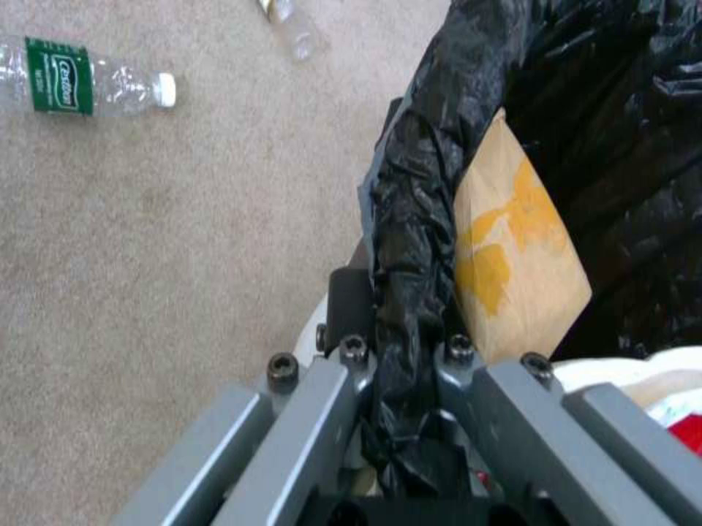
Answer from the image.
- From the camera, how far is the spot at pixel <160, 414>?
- It's about 364 millimeters away.
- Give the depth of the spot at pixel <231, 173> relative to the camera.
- Its depth is about 497 millimeters.
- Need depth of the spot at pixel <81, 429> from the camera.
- Around 330 millimeters.
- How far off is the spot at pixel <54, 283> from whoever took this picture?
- Close to 358 millimeters.
